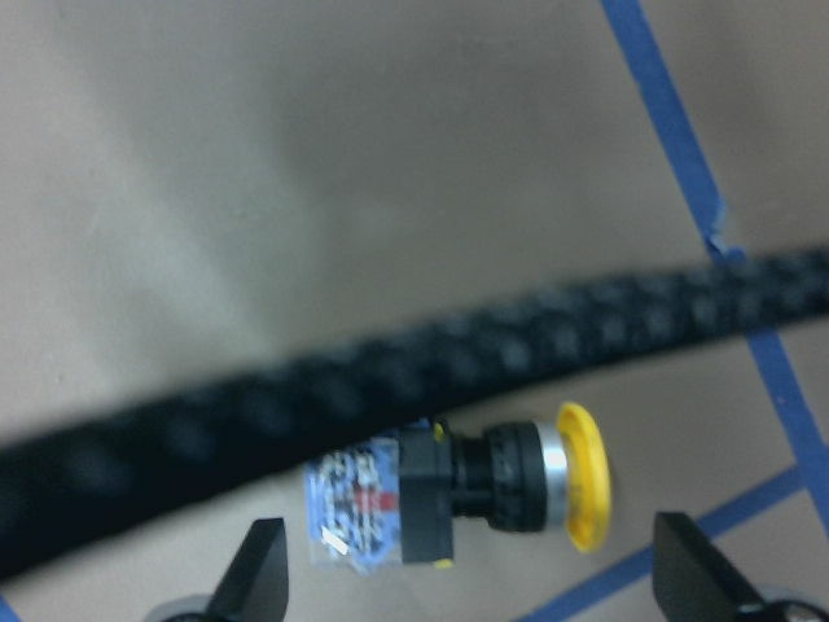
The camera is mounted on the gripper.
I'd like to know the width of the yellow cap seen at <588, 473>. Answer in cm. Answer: Around 1.1 centimetres
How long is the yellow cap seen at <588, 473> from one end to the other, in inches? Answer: Around 1.5 inches
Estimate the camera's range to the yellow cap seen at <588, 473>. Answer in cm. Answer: Around 15.9 centimetres
